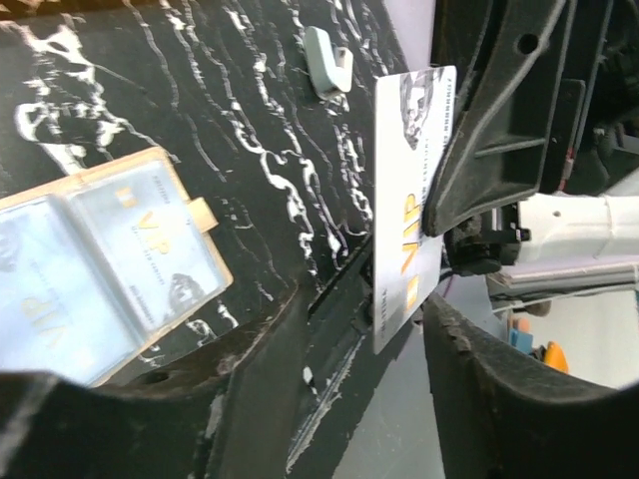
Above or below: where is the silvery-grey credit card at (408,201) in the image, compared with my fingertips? above
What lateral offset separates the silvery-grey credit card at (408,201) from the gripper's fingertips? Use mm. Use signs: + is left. -15
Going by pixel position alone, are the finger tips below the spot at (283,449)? no
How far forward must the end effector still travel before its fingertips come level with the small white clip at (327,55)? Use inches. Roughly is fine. 13
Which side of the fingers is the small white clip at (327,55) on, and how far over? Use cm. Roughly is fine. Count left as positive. +4
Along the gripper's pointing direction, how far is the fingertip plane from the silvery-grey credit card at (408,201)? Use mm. 15
